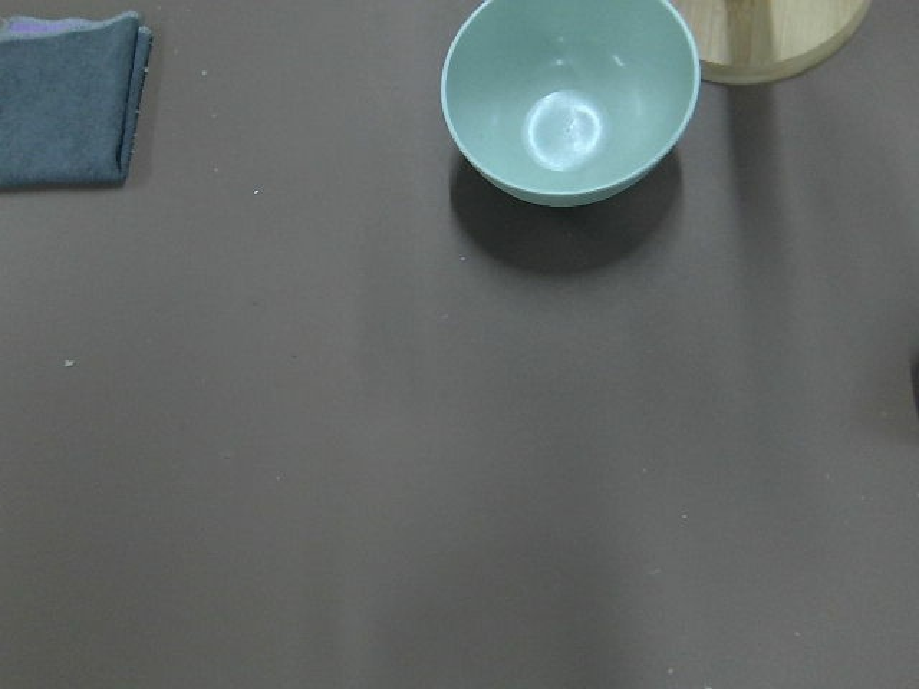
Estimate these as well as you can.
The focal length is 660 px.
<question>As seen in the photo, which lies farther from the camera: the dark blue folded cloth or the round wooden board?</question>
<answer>dark blue folded cloth</answer>
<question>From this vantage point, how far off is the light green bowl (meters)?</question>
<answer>0.40</answer>
